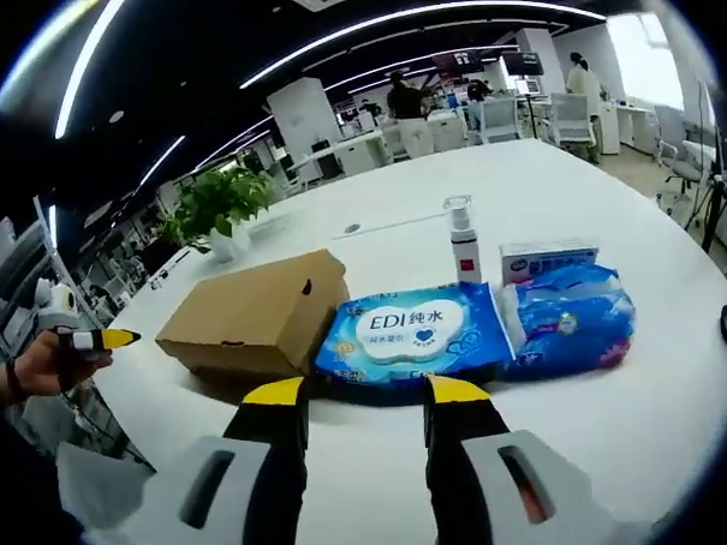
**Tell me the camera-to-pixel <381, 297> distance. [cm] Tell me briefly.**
Somewhere near 29.1 cm.

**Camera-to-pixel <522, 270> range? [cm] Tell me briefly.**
The camera is 22.7 cm from pixel <522, 270>.

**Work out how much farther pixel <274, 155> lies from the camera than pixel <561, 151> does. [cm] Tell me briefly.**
Pixel <274, 155> is farther by 478.2 cm.

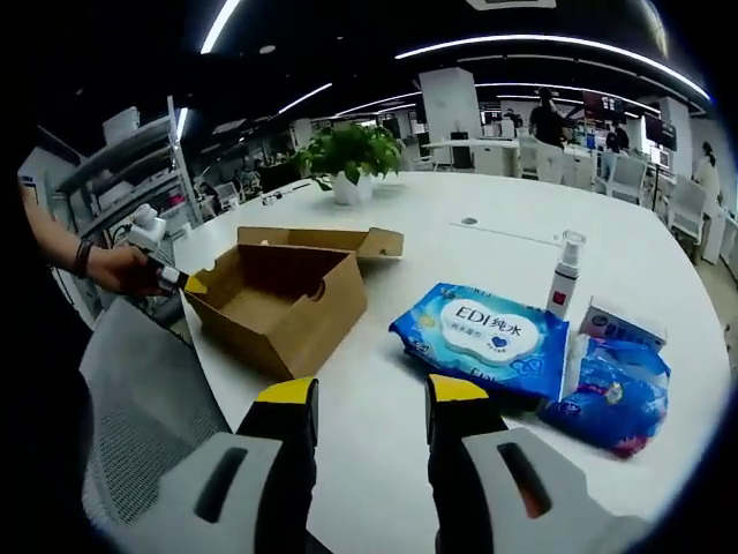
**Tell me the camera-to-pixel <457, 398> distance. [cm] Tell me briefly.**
Somewhere near 8.1 cm.

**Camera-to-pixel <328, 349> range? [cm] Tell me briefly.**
The camera is 27.4 cm from pixel <328, 349>.

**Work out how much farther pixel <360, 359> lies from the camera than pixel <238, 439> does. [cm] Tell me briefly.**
Pixel <360, 359> is farther by 21.3 cm.

